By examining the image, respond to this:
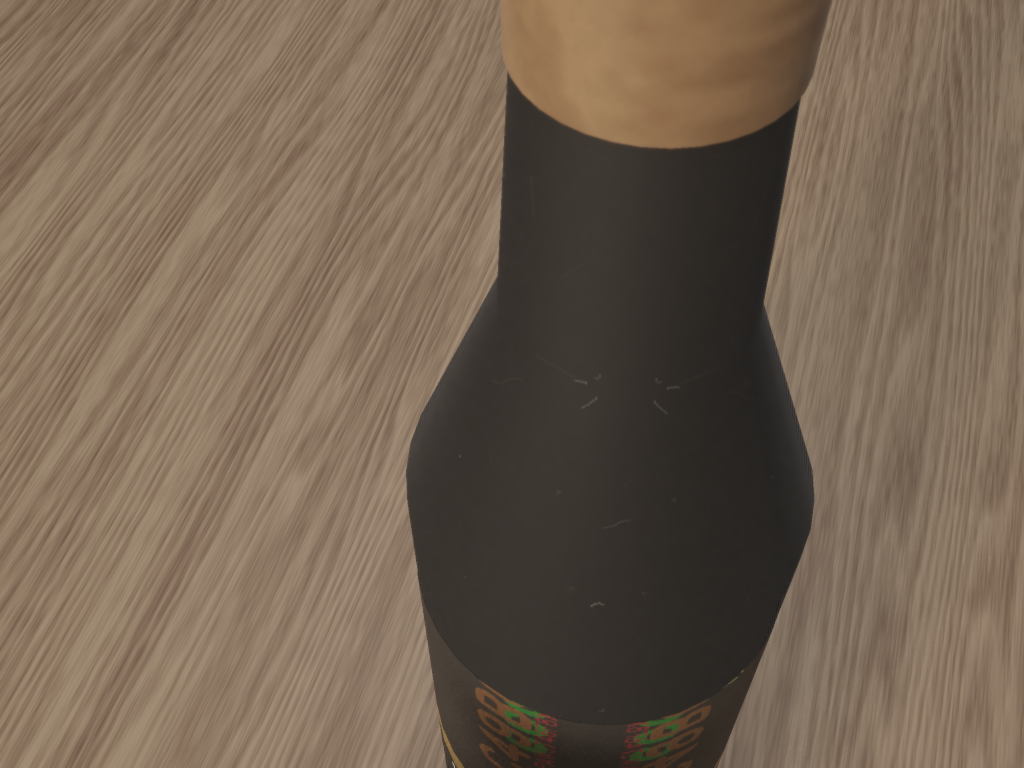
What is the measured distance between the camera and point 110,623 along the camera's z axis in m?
0.309

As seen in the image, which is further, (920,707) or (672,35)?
(920,707)

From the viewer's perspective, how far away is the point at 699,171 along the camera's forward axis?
0.107 m

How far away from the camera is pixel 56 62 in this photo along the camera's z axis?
0.448 meters

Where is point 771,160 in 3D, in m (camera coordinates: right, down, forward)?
(0.025, -0.021, 0.111)

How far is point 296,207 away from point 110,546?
13.6 cm

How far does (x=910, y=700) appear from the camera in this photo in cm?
29.5

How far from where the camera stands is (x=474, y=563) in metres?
0.156

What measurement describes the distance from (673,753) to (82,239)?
0.935ft

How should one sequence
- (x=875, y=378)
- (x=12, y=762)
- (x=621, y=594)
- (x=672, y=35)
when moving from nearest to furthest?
(x=672, y=35) < (x=621, y=594) < (x=12, y=762) < (x=875, y=378)

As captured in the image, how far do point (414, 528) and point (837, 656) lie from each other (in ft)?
0.570

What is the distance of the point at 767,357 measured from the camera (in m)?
0.143

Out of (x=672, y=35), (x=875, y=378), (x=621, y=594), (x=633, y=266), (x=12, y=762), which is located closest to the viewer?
(x=672, y=35)

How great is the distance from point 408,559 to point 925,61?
0.923ft

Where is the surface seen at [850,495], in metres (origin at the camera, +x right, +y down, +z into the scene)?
(0.096, 0.031, 0.331)

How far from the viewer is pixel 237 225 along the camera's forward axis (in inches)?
15.57

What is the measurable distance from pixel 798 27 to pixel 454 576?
0.294 feet

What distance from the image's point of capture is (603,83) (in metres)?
0.099

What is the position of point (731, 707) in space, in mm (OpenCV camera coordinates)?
(36, 53, 192)

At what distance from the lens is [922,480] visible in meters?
0.334

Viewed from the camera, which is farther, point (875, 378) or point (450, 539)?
point (875, 378)
